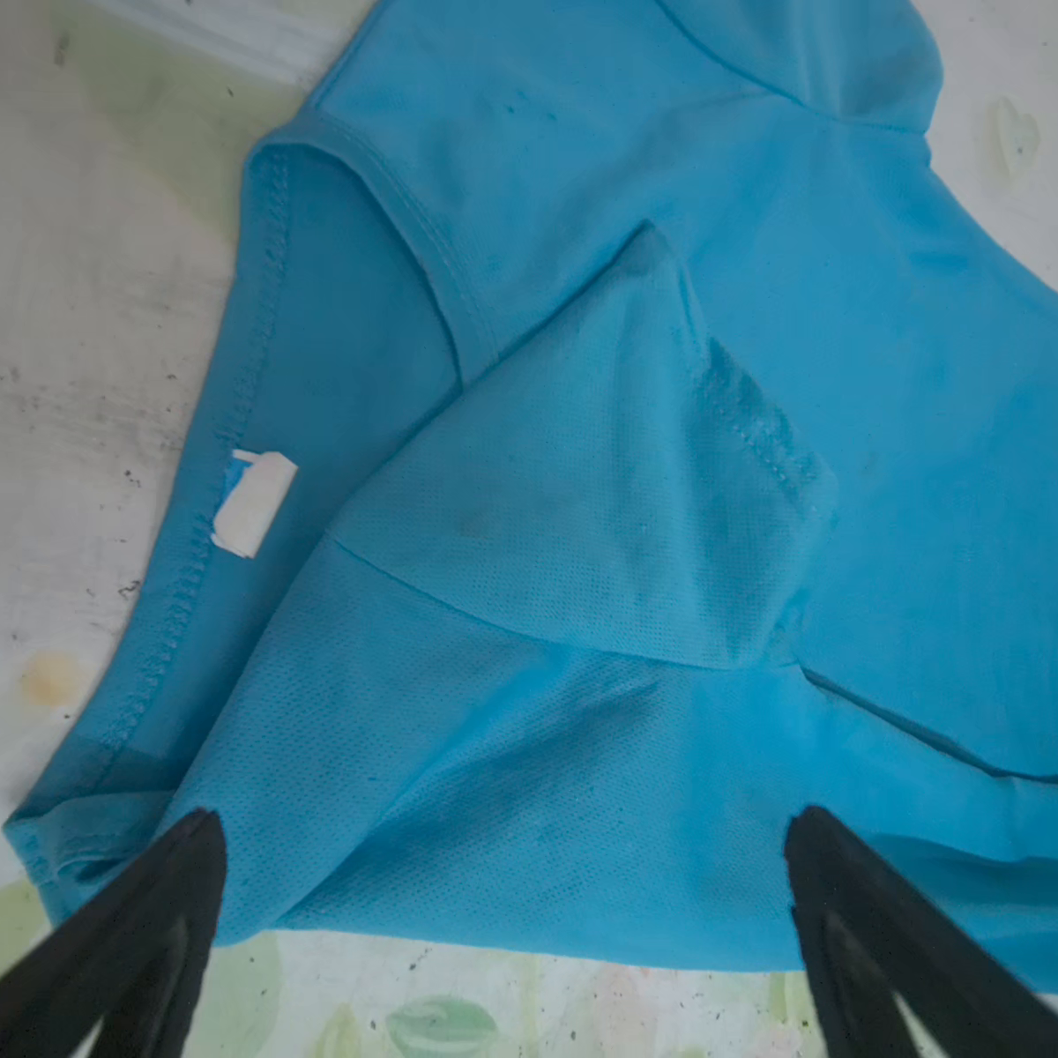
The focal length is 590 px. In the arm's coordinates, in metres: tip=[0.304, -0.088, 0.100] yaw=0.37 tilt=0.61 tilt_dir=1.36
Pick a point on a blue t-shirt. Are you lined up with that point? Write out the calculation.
Blue t-shirt: at (750, 523)
Going straight down, the gripper lands at: (405, 717)
Offset right in the picture: about 0.120 m
Offset up in the picture: about 0.050 m
Picture right, in the arm's axes = (cos(yaw), sin(yaw)) = (cos(0.37), sin(0.37)) = (0.932, 0.362)
Picture up, in the arm's axes = (-sin(yaw), cos(yaw)) = (-0.362, 0.932)
Move = offset right * picture right + offset up * picture up = 0.120 * (0.932, 0.362) + 0.050 * (-0.362, 0.932) = (0.094, 0.090) m
Goal = tip + move = (0.304, -0.088) + (0.094, 0.090) = (0.398, 0.002) m
Length of the move = sqrt(0.094^2 + 0.090^2) = 0.130 m
Lined up (within 0.02 m)? 0.130 >= 0.02, so no
